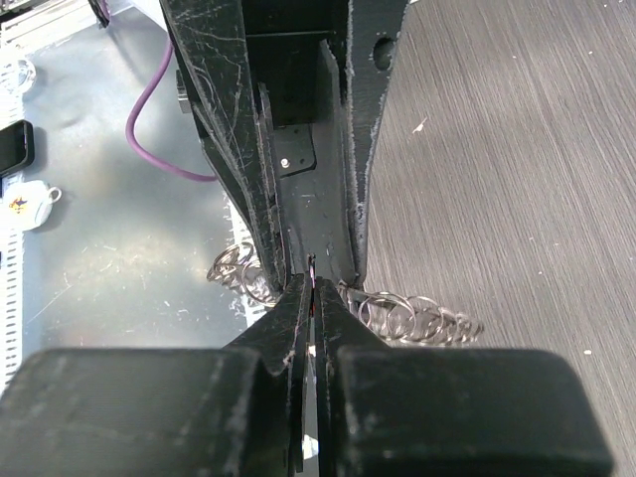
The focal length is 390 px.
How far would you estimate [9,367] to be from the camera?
52.0 centimetres

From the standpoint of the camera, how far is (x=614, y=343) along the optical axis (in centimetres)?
34.6

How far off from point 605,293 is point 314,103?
345 mm

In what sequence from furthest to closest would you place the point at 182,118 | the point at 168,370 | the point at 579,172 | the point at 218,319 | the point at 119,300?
the point at 182,118
the point at 119,300
the point at 218,319
the point at 579,172
the point at 168,370

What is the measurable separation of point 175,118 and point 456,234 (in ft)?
1.305

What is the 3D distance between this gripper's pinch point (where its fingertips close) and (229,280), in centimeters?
33.1

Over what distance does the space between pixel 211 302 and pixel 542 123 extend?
414mm

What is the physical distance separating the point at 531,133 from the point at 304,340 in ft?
1.335

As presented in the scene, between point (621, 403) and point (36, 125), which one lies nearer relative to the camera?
point (621, 403)

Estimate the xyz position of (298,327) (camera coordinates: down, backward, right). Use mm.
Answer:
(21, -93, -5)

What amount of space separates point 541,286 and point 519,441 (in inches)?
15.58

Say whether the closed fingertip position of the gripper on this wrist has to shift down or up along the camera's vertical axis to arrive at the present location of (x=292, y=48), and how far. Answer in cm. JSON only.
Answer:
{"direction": "up", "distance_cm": 8.5}

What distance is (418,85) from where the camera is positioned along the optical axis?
44.6 centimetres

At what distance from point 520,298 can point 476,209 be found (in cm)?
9.8

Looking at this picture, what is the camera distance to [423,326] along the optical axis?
1.292 feet

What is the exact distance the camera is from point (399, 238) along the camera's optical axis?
418mm

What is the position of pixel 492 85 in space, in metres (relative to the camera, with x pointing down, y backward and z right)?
(-0.167, -0.423, 0.189)

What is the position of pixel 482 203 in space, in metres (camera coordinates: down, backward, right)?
(-0.036, -0.402, 0.169)

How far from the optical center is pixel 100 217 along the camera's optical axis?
529mm

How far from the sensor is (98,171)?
546mm

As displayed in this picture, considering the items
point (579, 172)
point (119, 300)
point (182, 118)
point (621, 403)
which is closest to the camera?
point (621, 403)

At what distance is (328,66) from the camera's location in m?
0.125

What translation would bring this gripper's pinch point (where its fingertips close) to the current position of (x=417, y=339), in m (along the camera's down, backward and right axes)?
(0.084, -0.242, 0.102)

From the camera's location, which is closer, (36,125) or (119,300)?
(119,300)

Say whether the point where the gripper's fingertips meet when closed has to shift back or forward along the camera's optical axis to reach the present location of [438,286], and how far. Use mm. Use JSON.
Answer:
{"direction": "forward", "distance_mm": 248}

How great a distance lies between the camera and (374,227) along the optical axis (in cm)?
42.8

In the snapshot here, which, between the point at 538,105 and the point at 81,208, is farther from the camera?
the point at 81,208
